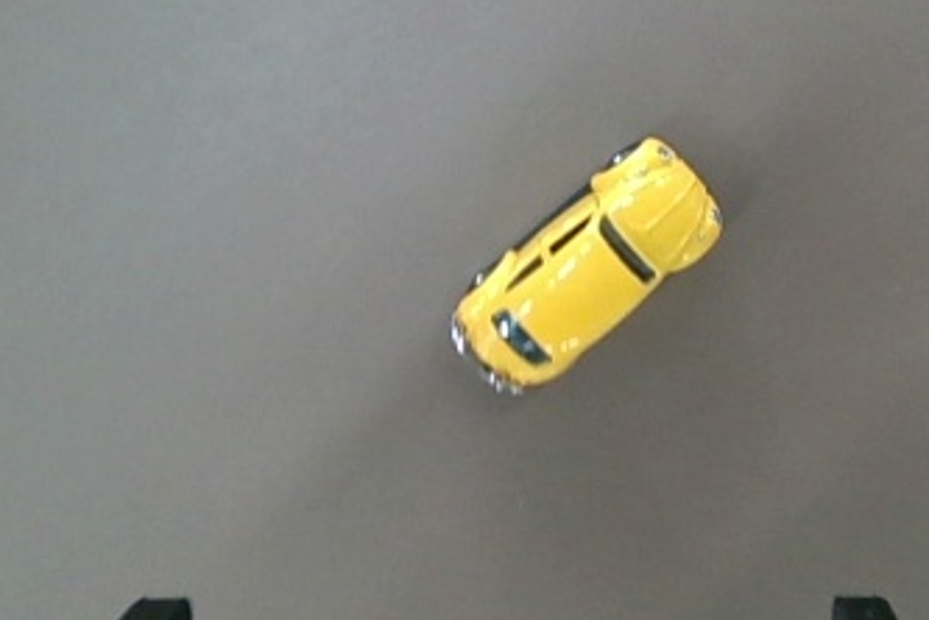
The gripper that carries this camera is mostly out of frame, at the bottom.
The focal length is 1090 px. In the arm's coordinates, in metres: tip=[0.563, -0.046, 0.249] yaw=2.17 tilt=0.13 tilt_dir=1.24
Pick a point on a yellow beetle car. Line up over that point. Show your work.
Yellow beetle car: pixel (645, 216)
Going straight down, the gripper lands at: (503, 242)
Error right in the image: about 0.051 m
Error up in the image: about 0.013 m
Image right, in the arm's axes = (cos(yaw), sin(yaw)) = (cos(2.17), sin(2.17)) = (-0.564, 0.826)
Image up, in the arm's axes = (-sin(yaw), cos(yaw)) = (-0.826, -0.564)
Move = error right * image right + error up * image up = 0.051 * (-0.564, 0.826) + 0.013 * (-0.826, -0.564) = (-0.040, 0.035) m
New position = tip + move = (0.563, -0.046) + (-0.040, 0.035) = (0.523, -0.011) m
Distance to move = sqrt((-0.040)^2 + 0.035^2) = 0.053 m
Already lined up (within 0.02 m)? 0.053 >= 0.02, so no
